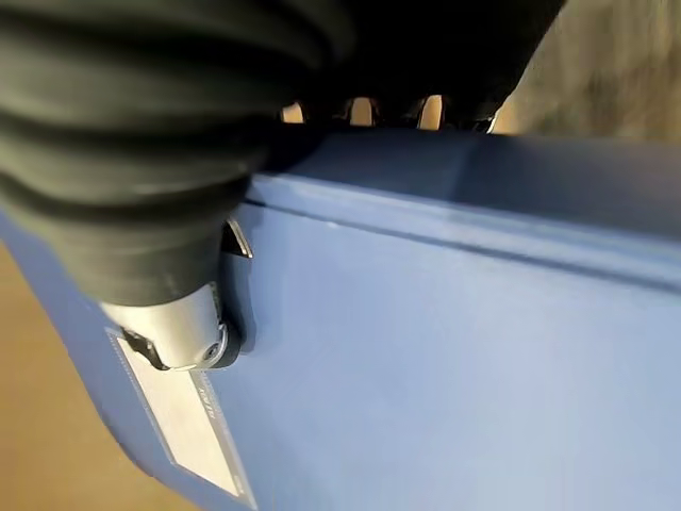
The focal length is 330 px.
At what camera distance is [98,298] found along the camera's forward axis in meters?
0.084

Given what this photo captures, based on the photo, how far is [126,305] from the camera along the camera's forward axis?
3.24 inches

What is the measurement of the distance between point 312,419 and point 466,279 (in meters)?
0.068

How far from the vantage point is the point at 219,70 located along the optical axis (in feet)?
0.159

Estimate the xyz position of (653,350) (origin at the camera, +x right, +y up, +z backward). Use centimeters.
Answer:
(6.2, -1.5, -6.2)

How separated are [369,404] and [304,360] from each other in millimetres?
22

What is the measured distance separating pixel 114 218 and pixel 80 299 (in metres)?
0.097

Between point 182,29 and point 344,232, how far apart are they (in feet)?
0.144

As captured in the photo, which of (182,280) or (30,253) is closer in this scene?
(182,280)

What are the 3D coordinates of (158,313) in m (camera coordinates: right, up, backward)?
(-0.041, -0.010, -0.082)

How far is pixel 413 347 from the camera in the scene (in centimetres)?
7.8

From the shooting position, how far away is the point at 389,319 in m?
0.078

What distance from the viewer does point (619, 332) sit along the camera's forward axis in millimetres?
65

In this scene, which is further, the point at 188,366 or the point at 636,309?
the point at 188,366

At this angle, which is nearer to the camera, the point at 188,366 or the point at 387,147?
the point at 387,147

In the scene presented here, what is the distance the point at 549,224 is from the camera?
0.062 meters

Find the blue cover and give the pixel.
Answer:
(426,373)

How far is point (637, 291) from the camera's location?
0.063 m
